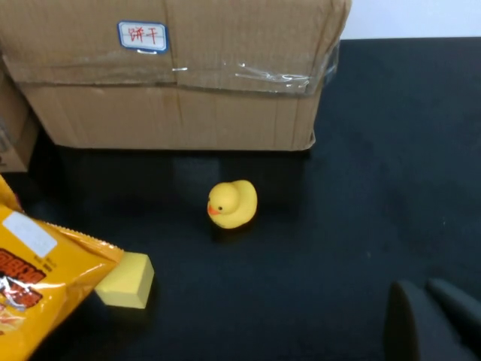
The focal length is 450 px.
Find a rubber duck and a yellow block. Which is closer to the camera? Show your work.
Rubber duck: at (234, 204), depth ≈ 41.7 cm
Yellow block: at (126, 280), depth ≈ 36.8 cm
Compare the depths: 36.8 < 41.7
Closer to the camera: yellow block
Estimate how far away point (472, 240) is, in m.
0.43
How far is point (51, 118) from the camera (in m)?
0.46
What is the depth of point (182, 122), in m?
0.46
